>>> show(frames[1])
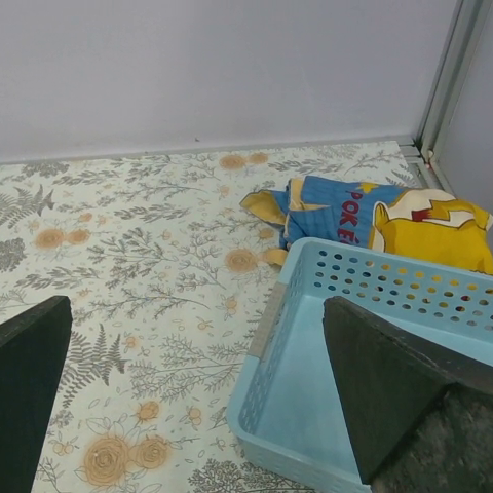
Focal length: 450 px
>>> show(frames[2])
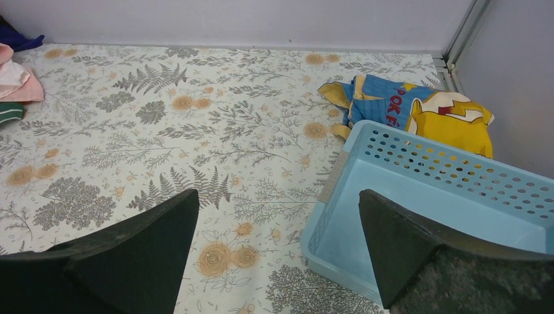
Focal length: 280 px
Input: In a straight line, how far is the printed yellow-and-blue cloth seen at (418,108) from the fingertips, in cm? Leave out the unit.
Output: 40.5
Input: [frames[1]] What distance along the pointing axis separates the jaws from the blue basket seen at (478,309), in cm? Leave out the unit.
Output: 13.8
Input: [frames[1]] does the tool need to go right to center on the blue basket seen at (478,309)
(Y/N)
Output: Y
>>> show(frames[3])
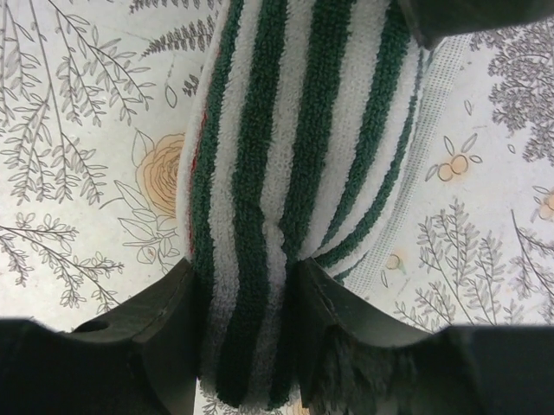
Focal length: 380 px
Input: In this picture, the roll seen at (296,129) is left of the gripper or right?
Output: right
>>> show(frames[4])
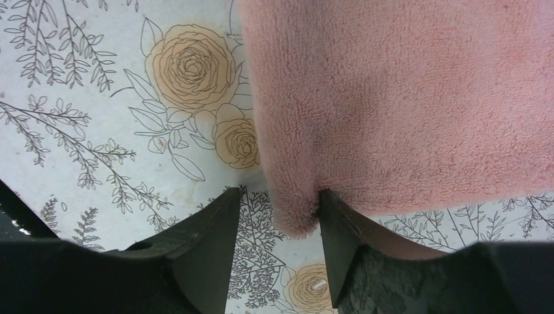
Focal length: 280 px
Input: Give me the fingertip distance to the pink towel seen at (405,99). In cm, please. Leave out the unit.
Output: 7.9
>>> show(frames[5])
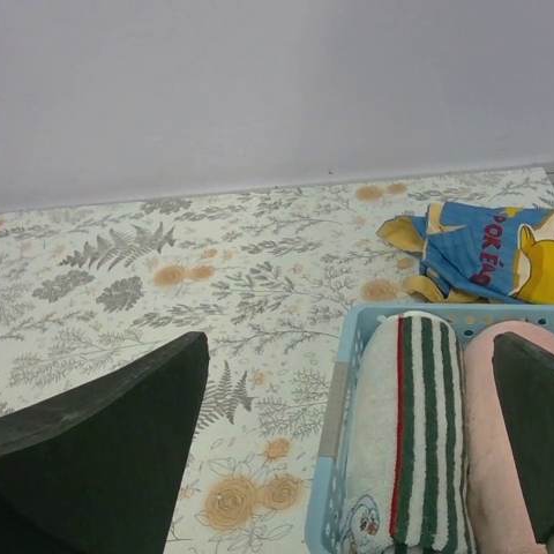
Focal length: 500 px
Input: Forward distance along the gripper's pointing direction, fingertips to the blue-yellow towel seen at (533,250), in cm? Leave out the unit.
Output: 28.5
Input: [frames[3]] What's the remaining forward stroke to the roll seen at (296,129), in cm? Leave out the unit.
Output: 0.6
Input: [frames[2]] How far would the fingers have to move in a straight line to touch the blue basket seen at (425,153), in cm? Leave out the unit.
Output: 30.8
